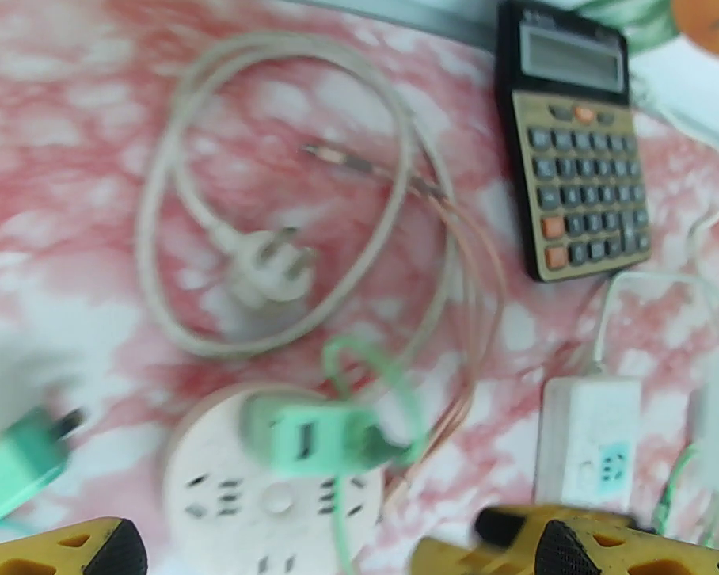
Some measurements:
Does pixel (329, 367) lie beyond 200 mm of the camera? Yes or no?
yes

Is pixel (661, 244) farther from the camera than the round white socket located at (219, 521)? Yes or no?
yes

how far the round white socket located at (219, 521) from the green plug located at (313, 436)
6.6 cm

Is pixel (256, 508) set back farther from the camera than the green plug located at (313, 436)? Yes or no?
yes

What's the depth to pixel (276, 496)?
21.6 cm

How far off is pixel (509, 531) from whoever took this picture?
19.4 cm

